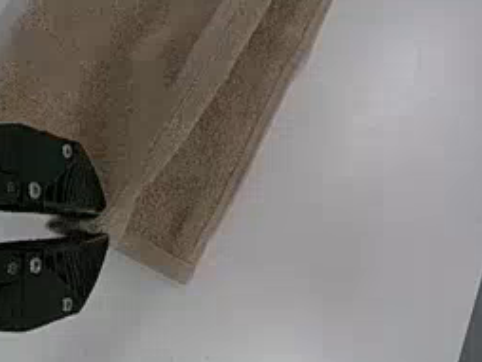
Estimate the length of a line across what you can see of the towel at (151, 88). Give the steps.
True span ≈ 16.5 cm
Edges: (20, 21), (258, 143)
Apparent span = √((258 − 20)² + (143 − 21)²) = 267 px
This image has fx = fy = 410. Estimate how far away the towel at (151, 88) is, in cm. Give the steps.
Depth = focal length × true span / apparent span = 410 × 16.5 / 267 = 25.3 cm
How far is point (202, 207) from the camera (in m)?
0.282
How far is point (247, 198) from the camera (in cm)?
30.1
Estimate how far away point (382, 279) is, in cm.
34.7
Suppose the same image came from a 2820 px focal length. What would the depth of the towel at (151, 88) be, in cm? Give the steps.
Depth = focal length × true span / apparent span = 2820 × 16.5 / 267 = 174.3 cm
